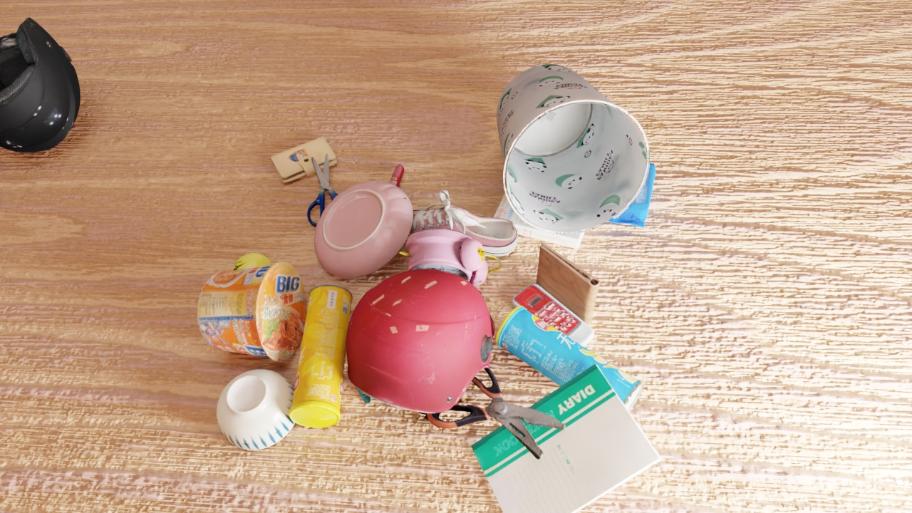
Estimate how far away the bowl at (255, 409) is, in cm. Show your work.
Edge pixels: (255, 369), (255, 450)
True size across the line of sight ≈ 11.6 cm
Size in pixels = 450 − 369 = 81 px
Focal length ≈ 650 px
Depth = focal length × true size ÷ size in pixels = 650 × 11.6 ÷ 81 = 93.1 cm
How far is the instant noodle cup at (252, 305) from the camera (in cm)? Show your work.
Edge pixels: (197, 311), (306, 311)
True size across the line of sight ≈ 16.7 cm
Size in pixels = 306 − 197 = 109 px
Depth = focal length × true size ÷ size in pixels = 650 × 16.7 ÷ 109 = 99.6 cm
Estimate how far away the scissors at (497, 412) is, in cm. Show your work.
Edge pixels: (425, 415), (564, 428)
True size across the line of sight ≈ 19.4 cm
Size in pixels = √((564 − 425)² + (428 − 415)²) = 140 px
Depth = focal length × true size ÷ size in pixels = 650 × 19.4 ÷ 140 = 90.1 cm
